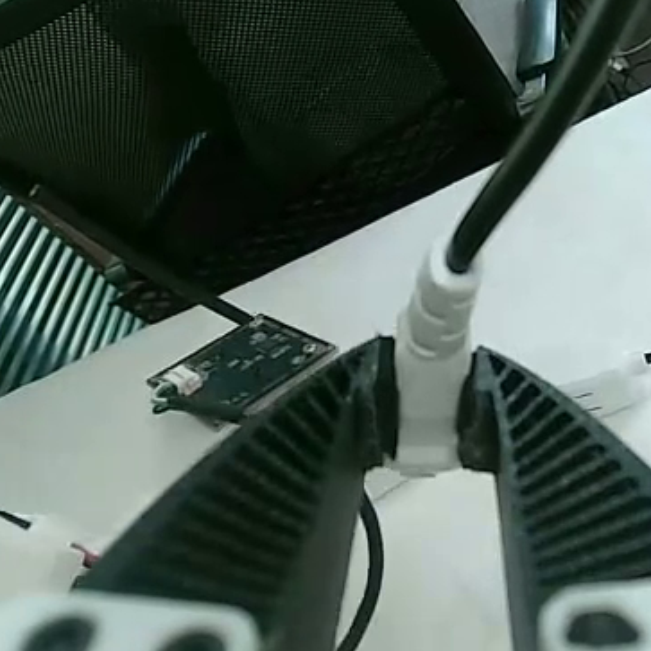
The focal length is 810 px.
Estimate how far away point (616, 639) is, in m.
0.074
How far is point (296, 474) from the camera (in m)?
0.099
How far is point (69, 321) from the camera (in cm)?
120.6
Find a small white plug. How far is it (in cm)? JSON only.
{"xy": [433, 343], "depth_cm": 12.4}
